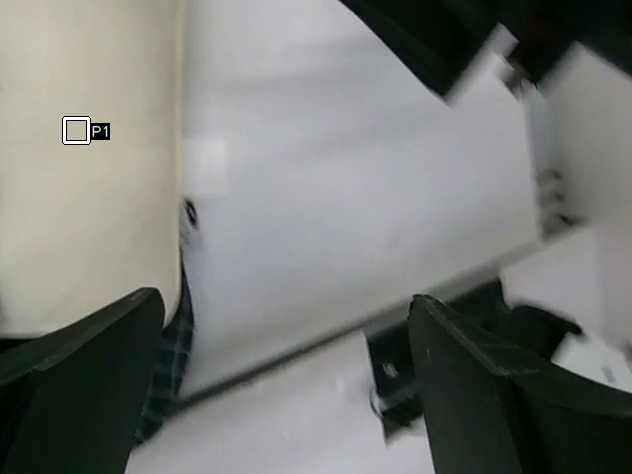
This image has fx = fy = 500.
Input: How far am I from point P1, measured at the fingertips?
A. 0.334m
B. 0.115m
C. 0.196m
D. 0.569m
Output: C. 0.196m
